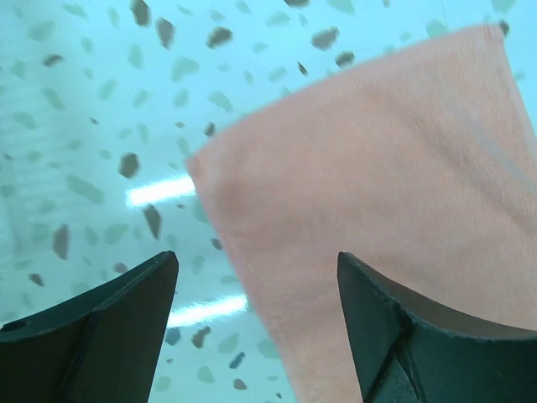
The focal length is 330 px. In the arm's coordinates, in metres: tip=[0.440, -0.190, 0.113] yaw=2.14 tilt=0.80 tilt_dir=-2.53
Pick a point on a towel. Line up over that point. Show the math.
Towel: pixel (398, 163)
Where the gripper would land: (267, 231)
Error right in the image ≈ 0.097 m
Error up in the image ≈ 0.051 m
Image right, in the arm's axes = (cos(yaw), sin(yaw)) = (cos(2.14), sin(2.14)) = (-0.539, 0.842)
Image up, in the arm's axes = (-sin(yaw), cos(yaw)) = (-0.842, -0.539)
Move = error right × image right + error up × image up = 0.097 × (-0.539, 0.842) + 0.051 × (-0.842, -0.539) = (-0.095, 0.054) m
Target = tip + move = (0.440, -0.190) + (-0.095, 0.054) = (0.345, -0.136) m
Length of the move = √((-0.095)² + 0.054²) = 0.109 m
Lined up to begin with (within 0.02 m)? 0.109 ≥ 0.02, so no
